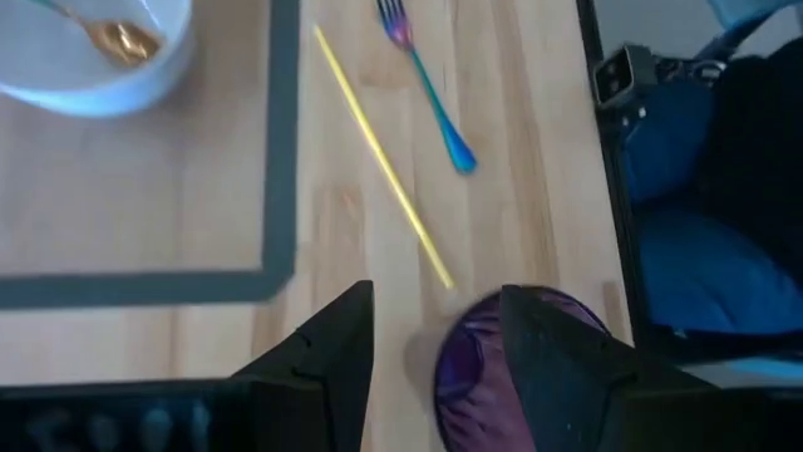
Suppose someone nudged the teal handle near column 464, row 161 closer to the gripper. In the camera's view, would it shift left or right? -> Left
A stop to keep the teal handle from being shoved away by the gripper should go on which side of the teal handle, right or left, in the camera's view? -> Right
